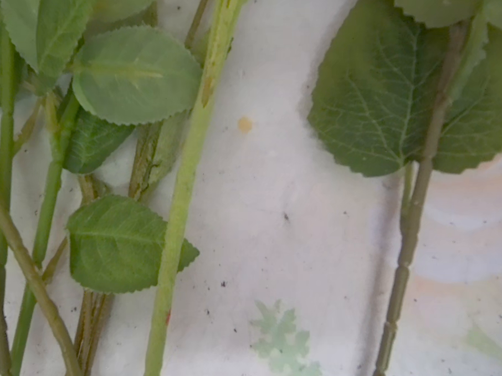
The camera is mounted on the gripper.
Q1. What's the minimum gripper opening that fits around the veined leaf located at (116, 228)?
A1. Approx. 3.4 cm.

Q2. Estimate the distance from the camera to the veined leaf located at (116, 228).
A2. Approx. 13.3 cm.

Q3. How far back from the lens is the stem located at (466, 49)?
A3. Approx. 12.3 cm.

